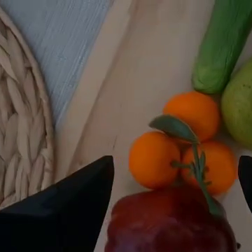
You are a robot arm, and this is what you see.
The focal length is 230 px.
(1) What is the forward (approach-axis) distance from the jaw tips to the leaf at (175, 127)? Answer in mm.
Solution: Around 56 mm forward.
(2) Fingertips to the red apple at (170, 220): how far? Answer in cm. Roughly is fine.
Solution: Approximately 5 cm.
